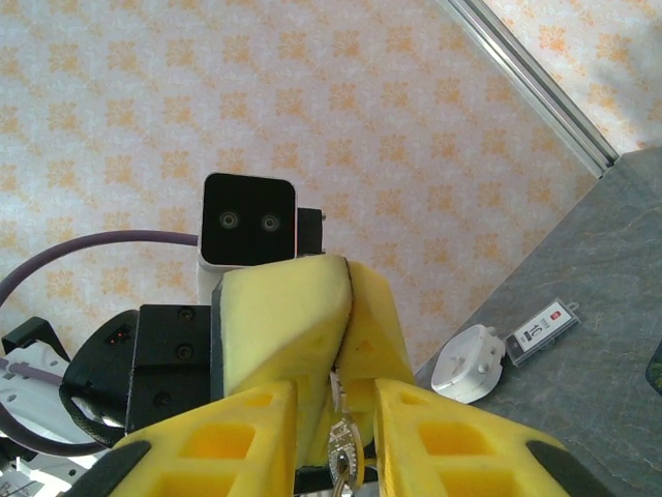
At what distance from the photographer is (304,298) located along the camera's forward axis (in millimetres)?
91

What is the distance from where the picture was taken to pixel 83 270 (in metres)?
0.683

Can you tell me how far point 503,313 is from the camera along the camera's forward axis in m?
0.592

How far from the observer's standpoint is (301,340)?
0.288ft

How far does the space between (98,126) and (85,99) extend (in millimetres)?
48

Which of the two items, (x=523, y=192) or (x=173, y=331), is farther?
(x=523, y=192)

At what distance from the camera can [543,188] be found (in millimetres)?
740

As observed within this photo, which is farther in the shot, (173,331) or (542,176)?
(542,176)

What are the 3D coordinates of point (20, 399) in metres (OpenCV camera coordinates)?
(-0.251, 0.122, 0.319)

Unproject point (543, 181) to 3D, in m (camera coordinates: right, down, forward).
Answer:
(0.383, -0.116, 0.739)

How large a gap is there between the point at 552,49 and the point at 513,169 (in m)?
0.200

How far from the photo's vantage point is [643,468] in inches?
11.62

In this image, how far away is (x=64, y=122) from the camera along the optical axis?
26.09 inches

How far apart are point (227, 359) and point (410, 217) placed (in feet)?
2.132

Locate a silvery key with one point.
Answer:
(342, 462)

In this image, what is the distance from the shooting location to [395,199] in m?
0.717

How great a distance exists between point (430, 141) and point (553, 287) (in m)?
0.322

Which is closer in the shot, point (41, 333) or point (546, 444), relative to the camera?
point (546, 444)
